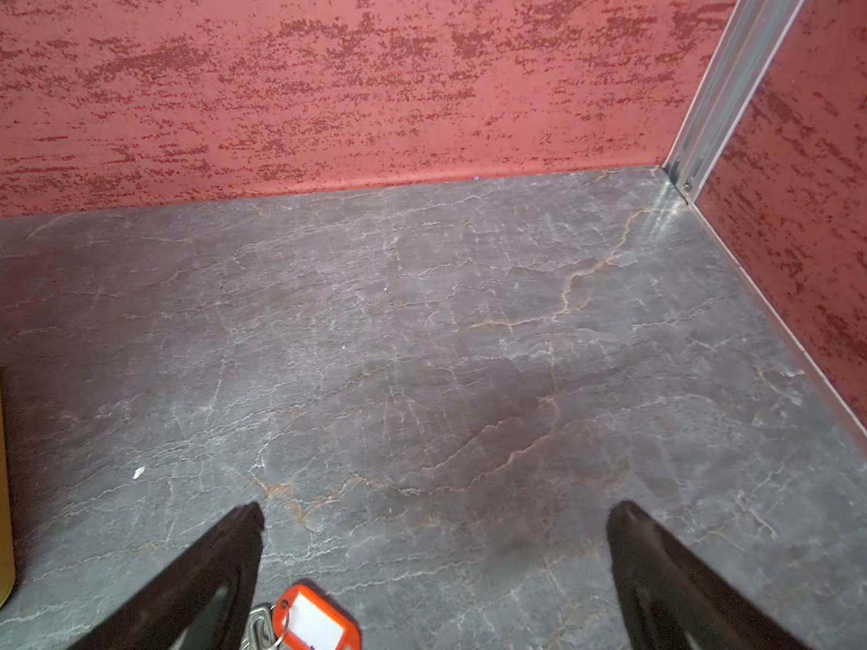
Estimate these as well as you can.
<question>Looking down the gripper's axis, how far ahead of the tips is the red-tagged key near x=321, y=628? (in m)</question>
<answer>0.036 metres</answer>
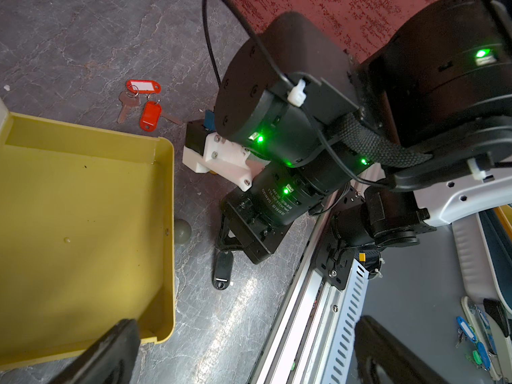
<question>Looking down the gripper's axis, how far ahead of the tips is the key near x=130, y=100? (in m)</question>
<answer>0.289 metres</answer>
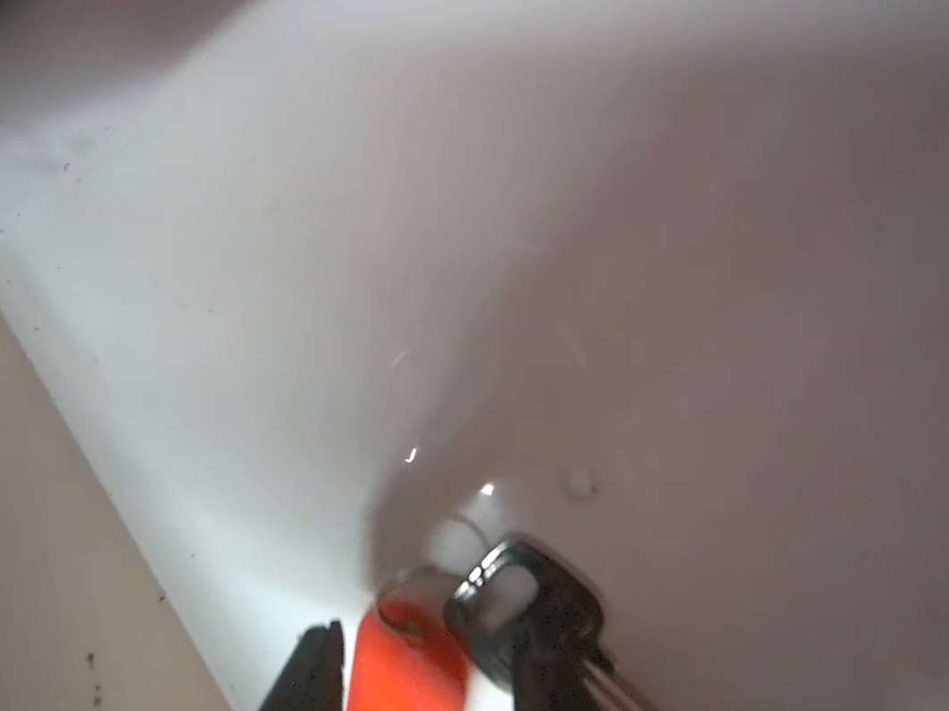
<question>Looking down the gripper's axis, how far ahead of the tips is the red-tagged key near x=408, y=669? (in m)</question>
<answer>0.005 metres</answer>
